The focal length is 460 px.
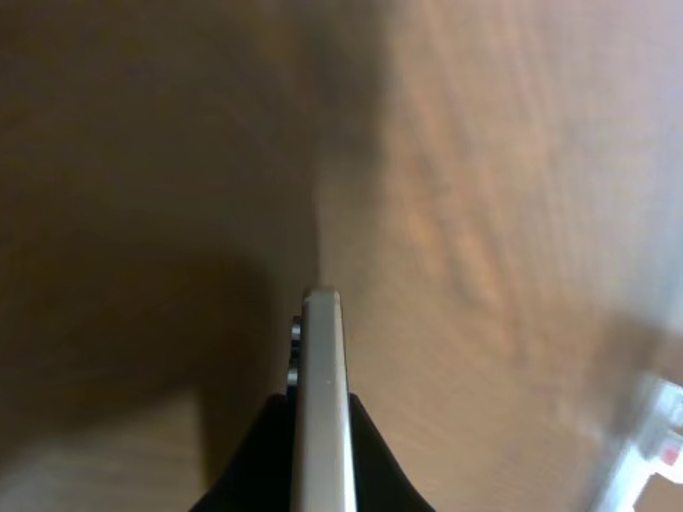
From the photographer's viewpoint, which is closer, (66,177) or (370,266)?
(66,177)

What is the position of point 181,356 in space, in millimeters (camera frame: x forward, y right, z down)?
(89, -32, 20)

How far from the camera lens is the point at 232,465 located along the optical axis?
0.208 feet

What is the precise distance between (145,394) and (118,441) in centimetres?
1.0

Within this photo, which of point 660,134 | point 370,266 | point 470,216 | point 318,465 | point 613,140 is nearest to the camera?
point 318,465

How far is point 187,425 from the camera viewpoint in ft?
0.315

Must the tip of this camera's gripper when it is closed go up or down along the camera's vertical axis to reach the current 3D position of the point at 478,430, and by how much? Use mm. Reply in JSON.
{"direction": "down", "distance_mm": 47}

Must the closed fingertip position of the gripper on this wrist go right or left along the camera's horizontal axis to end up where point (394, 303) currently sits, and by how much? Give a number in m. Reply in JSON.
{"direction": "right", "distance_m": 0.021}

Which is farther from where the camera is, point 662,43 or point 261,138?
point 662,43

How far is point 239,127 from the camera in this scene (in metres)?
0.082

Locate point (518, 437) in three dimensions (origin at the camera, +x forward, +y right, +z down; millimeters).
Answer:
(262, 98, 101)

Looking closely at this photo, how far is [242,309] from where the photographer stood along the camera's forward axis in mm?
96

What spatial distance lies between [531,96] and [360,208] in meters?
0.077

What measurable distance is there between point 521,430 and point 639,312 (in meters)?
0.181

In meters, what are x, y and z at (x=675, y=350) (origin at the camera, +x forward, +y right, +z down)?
(0.595, 0.415, 0.118)

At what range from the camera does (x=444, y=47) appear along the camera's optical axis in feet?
0.369

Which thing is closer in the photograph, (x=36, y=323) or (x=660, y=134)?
(x=36, y=323)

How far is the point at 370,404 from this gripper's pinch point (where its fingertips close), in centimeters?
5.3

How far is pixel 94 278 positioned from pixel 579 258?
0.732 feet

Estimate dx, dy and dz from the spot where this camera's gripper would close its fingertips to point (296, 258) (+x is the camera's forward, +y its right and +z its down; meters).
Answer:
(0.007, -0.004, -0.033)

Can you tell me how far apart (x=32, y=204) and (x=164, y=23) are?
0.033 m

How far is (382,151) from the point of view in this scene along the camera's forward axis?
0.110 m

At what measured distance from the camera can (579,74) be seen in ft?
0.544

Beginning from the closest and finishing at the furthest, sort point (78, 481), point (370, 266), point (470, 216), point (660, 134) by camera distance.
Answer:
point (78, 481) → point (370, 266) → point (470, 216) → point (660, 134)

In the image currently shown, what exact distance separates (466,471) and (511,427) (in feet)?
0.135

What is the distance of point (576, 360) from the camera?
0.292 meters

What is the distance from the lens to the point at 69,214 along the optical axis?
6.7 centimetres
